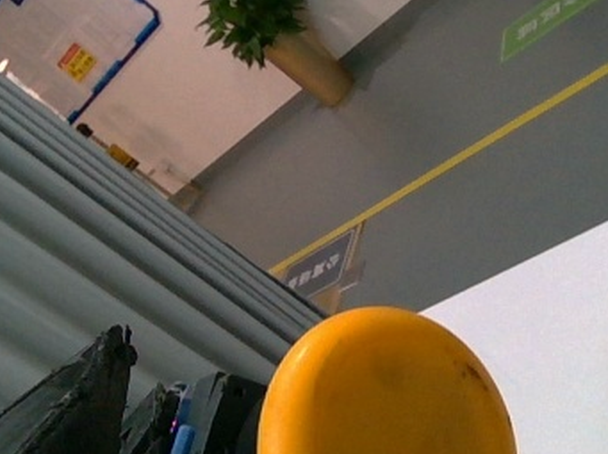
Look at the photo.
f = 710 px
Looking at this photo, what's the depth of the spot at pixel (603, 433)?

The camera is 43.3 cm from the spot at pixel (603, 433).

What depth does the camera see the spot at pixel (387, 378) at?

Looks like 9.0 cm.

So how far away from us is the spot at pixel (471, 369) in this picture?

It's roughly 9.6 cm from the lens.

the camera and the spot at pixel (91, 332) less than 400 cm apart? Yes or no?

Yes.

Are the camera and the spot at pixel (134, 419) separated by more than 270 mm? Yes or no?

No.

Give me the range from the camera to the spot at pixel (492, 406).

9.6 cm, roughly.

